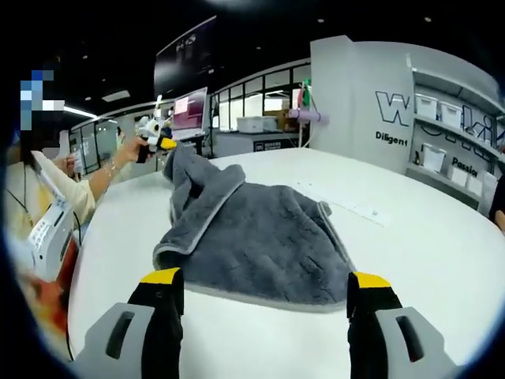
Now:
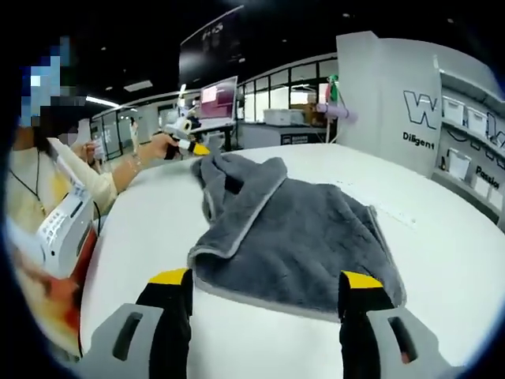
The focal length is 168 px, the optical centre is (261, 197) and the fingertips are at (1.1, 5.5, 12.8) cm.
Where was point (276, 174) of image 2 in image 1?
[234, 179]
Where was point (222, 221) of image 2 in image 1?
[183, 220]
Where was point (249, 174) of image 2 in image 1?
[210, 179]
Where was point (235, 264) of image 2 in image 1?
[194, 259]
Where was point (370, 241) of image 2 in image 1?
[318, 234]
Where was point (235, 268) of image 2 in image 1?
[194, 262]
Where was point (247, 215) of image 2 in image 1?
[205, 215]
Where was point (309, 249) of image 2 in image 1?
[260, 244]
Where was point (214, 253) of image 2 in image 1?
[175, 250]
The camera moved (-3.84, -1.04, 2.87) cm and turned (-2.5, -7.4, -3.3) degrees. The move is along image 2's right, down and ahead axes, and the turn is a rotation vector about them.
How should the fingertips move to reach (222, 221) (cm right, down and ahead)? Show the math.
In image 1: (183, 220)
Lens distortion: too large to triangulate
Depth ≈ 22.7 cm
Right of the camera ≈ -5.5 cm
Down from the camera ≈ 3.4 cm
Offset = (right, down, depth) - fingertips = (-5.5, 3.4, 22.7) - (1.1, 5.5, 12.8) = (-6.6, -2.1, 9.9) cm
Between the fingers? no
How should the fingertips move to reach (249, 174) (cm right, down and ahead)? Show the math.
In image 1: (210, 179)
Lens distortion: too large to triangulate
Depth ≈ 31.9 cm
Right of the camera = (x - centre x) × depth / focal length = (249 - 261) × 31.9 / 168 = -2.3 cm
Down from the camera = (y - centre y) × depth / focal length = (174 - 197) × 31.9 / 168 = -4.4 cm
Offset = (right, down, depth) - fingertips = (-2.3, -4.4, 31.9) - (1.1, 5.5, 12.8) = (-3.4, -9.9, 19.1) cm
Between the fingers? no
